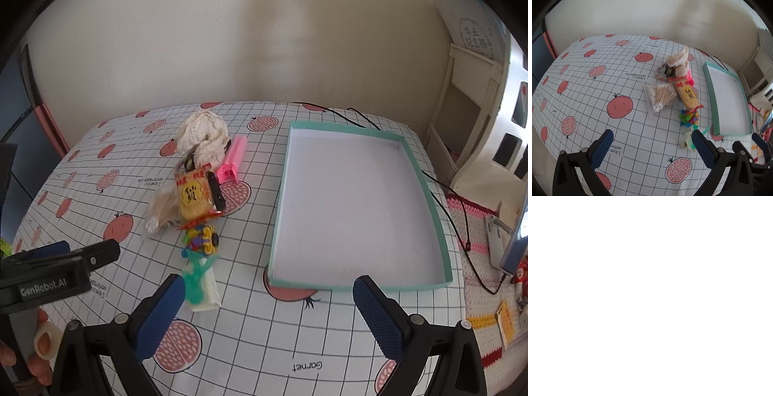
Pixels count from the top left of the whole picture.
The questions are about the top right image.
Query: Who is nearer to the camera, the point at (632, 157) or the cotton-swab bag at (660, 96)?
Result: the point at (632, 157)
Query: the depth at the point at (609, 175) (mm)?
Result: roughly 149 mm
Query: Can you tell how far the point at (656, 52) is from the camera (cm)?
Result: roughly 34.9 cm
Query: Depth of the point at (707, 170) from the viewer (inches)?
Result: roughly 6.6 in
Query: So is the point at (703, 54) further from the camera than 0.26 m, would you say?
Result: yes
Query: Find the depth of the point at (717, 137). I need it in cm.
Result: roughly 20.9 cm
